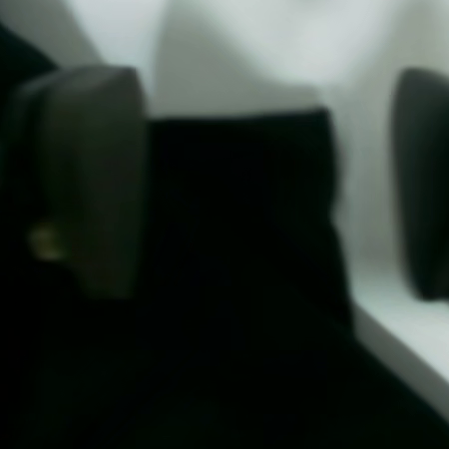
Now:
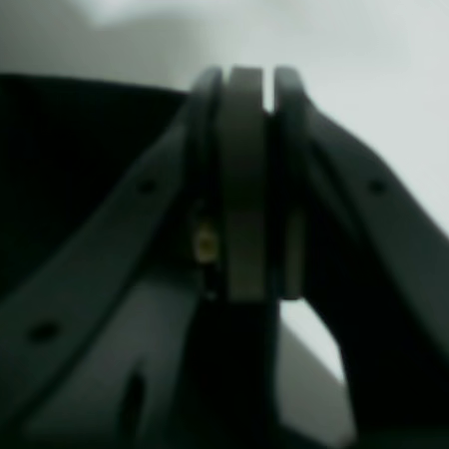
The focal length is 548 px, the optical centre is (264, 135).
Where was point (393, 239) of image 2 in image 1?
on the gripper
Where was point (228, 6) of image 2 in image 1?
out of view
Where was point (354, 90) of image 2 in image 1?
out of view
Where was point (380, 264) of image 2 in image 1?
on the gripper
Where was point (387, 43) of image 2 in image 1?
out of view
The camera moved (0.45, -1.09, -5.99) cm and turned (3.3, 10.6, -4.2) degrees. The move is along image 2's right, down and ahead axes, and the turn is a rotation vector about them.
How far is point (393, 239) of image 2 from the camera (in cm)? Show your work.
In image 1: it moves with the camera, so can't triangulate
Estimated depth: about 7.2 cm
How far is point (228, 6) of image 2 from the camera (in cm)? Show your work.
In image 1: out of view, so can't triangulate
Estimated depth: about 18.7 cm
